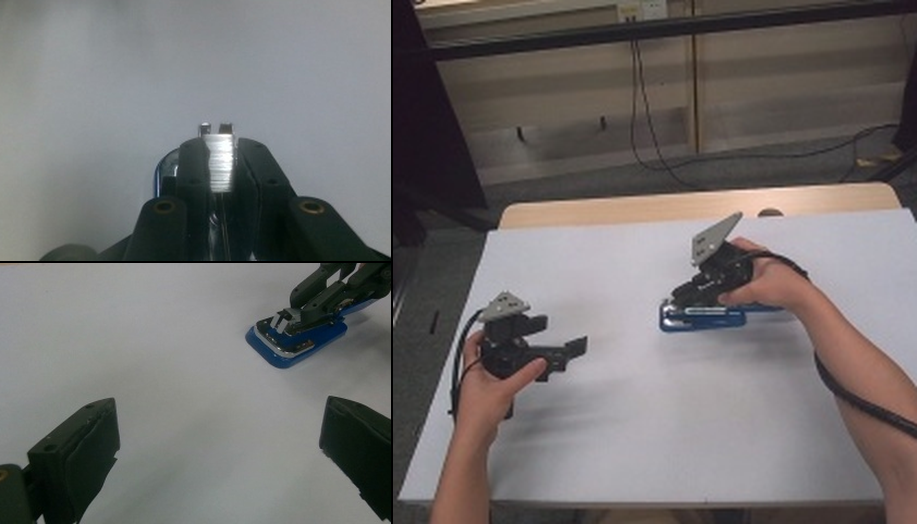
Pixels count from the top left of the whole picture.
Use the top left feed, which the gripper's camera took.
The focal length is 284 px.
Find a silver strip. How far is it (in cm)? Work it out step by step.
Pixel: (219, 163)
Edge pixels: (218, 133), (218, 192)
Span in pixels = 192 - 133 = 59 px
True span ≈ 2.1 cm
Distance from the camera = focal length * true span / span in pixels = 284 * 2.1 / 59 = 10.1 cm
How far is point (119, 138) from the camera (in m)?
0.163
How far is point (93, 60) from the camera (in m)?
0.195
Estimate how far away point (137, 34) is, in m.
0.210
